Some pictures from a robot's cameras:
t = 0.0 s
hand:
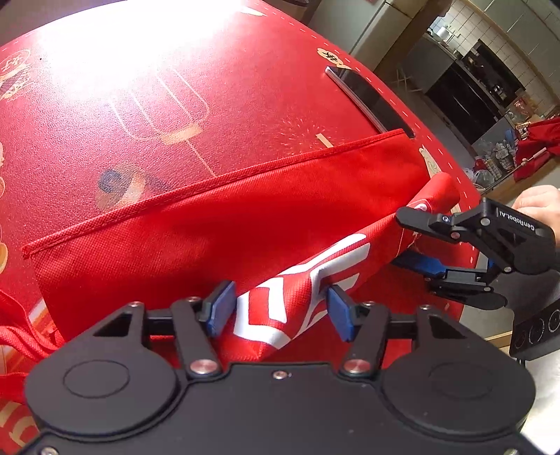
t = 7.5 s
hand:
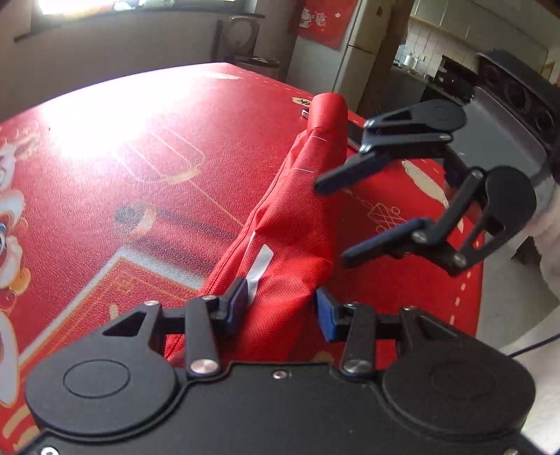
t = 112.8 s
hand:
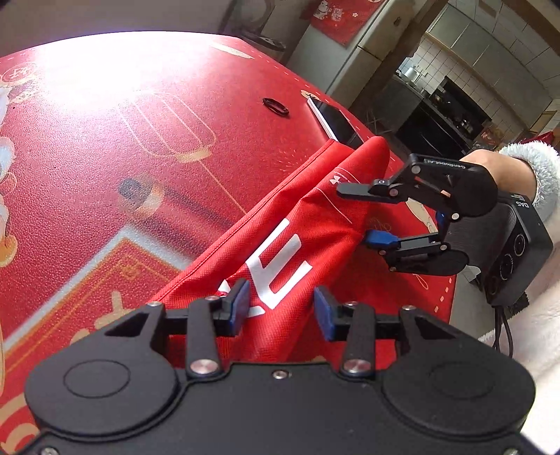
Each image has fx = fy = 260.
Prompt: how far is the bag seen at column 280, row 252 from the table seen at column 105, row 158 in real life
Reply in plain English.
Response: Straight line: 16.7 cm.

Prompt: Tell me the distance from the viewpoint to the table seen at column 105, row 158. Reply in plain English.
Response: It's 18.2 cm away.

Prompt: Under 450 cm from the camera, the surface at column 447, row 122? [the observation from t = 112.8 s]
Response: yes

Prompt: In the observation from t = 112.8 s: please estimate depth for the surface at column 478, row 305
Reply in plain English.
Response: Looks like 168.0 cm.

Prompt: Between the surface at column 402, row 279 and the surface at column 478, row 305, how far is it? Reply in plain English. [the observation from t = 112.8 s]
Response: The distance is about 215.2 cm.

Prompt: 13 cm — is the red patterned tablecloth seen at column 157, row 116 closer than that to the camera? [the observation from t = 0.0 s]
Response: no

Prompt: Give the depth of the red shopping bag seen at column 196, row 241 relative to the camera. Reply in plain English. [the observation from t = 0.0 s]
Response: Maybe 14.8 cm.

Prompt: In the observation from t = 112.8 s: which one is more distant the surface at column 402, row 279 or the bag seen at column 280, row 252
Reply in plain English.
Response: The surface at column 402, row 279, I'd say.

